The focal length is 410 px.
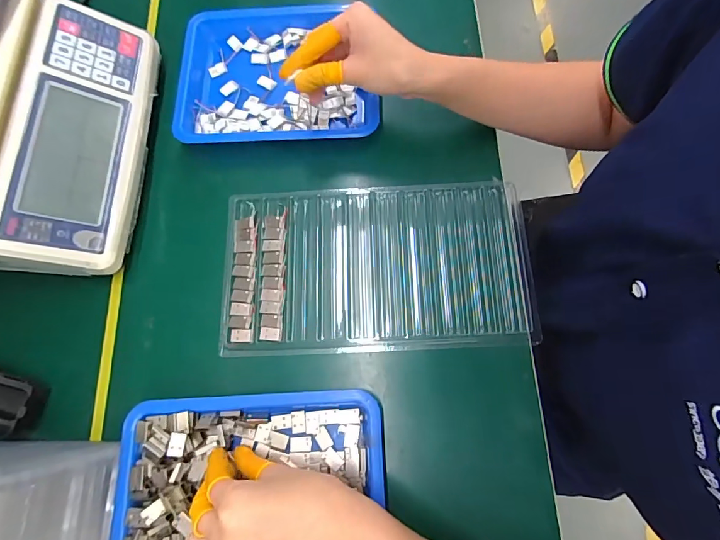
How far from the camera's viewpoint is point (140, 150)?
1.399 ft

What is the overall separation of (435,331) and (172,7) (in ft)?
1.754

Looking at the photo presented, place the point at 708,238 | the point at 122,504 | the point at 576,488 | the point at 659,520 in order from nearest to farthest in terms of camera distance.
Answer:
the point at 708,238 → the point at 659,520 → the point at 122,504 → the point at 576,488

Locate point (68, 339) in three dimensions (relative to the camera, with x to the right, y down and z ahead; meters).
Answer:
(-0.277, 0.067, 0.397)

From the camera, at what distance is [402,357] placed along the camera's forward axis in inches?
14.72

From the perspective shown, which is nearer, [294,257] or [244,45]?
[294,257]

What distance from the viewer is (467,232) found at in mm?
401

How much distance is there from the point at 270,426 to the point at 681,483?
29.1 cm

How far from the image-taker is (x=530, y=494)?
0.328 metres

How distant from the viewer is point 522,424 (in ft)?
1.150

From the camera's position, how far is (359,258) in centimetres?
40.8

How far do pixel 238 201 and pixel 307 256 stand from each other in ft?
0.305

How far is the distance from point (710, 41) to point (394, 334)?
293mm

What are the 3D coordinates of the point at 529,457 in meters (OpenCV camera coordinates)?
(0.145, 0.160, 0.340)

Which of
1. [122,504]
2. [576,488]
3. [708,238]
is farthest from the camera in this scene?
[576,488]

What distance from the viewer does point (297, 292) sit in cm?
39.4

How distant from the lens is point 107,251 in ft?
1.262

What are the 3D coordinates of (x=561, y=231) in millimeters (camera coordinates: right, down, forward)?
(184, -35, 362)

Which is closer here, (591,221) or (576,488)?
(591,221)

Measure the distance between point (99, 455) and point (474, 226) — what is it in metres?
0.387

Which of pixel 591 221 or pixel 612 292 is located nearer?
pixel 612 292

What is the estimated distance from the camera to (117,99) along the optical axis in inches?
16.72

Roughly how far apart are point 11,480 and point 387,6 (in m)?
0.562
